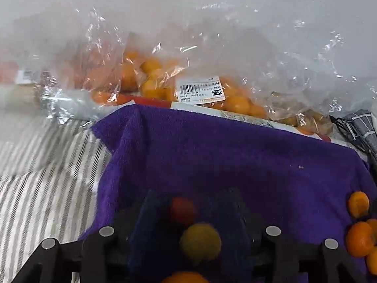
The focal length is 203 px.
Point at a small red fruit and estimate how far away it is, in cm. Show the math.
Pixel: (181, 211)
Edges: (170, 207), (195, 215)
Apparent size = √((195 − 170)² + (215 − 207)²) = 26 px
Physical size ≈ 1.8 cm
Depth = focal length × physical size ÷ apparent size = 203 × 1.8 ÷ 26 = 14.1 cm
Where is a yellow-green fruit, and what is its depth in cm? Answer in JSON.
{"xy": [200, 242], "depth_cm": 11.5}
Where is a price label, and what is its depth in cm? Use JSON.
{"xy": [200, 92], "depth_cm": 24.2}
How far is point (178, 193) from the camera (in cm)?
15.9
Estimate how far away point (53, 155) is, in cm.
15.5
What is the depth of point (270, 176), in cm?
20.1
